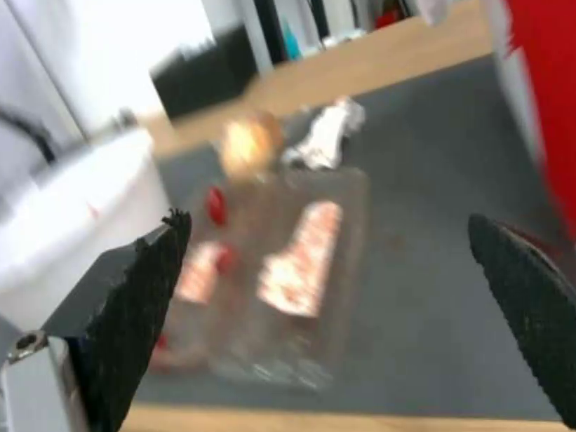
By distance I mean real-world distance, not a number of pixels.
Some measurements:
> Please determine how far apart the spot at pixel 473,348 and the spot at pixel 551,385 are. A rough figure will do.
16 centimetres
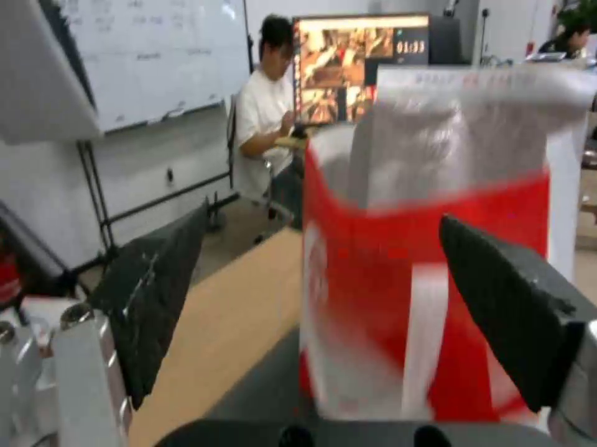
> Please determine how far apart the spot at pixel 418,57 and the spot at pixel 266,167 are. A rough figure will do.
106 centimetres
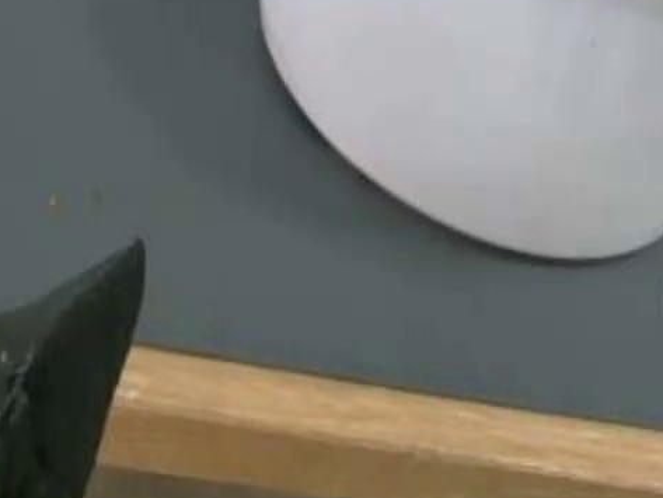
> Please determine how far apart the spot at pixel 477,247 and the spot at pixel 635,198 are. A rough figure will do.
5 centimetres
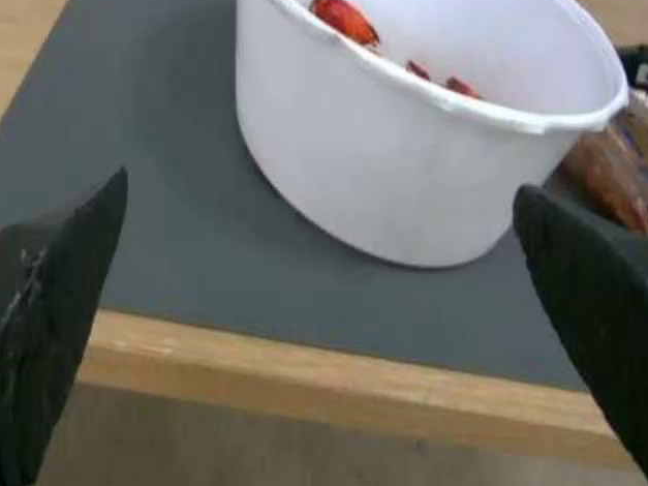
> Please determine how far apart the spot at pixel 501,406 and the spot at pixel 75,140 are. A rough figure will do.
25 centimetres
